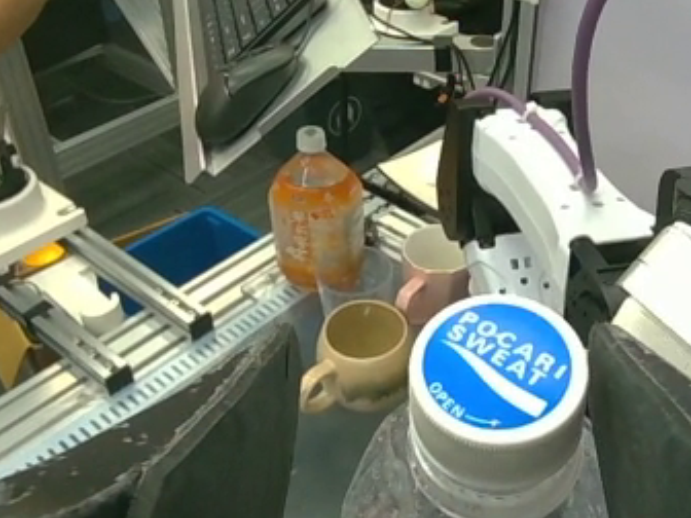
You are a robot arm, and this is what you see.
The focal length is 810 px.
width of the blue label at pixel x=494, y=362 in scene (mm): 24
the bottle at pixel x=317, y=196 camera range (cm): 88.8
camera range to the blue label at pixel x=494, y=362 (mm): 130
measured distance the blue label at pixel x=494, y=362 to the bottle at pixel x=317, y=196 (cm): 77.4
